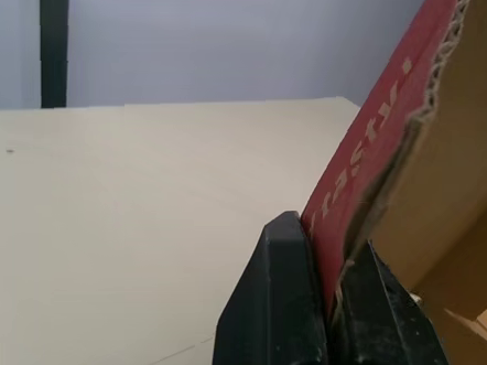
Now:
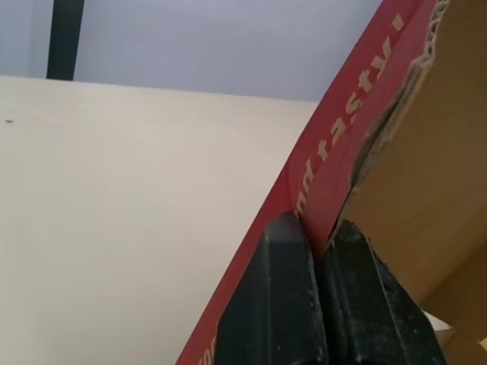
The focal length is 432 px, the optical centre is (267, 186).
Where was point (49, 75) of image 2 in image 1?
[43, 104]
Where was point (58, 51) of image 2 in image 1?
[49, 79]
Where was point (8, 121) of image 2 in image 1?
[9, 152]
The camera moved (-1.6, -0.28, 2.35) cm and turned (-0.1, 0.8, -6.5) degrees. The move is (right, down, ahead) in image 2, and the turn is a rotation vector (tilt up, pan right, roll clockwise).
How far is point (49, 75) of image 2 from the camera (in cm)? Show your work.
Match in image 1: (43, 104)
Lens distortion: small
With the camera's turn undone = (43, 104) rotated by (0.1, -0.8, 6.5) degrees = (46, 77)
Shift in x = 46 − 49 = -3 px, too small to triangulate
Estimated depth ≈ 61.6 cm
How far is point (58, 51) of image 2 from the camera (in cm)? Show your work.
Match in image 1: (49, 79)
Lens distortion: small
With the camera's turn undone = (49, 79) rotated by (0.1, -0.8, 6.5) degrees = (55, 53)
Shift in x = 55 − 58 = -3 px, too small to triangulate
Estimated depth ≈ 60.4 cm
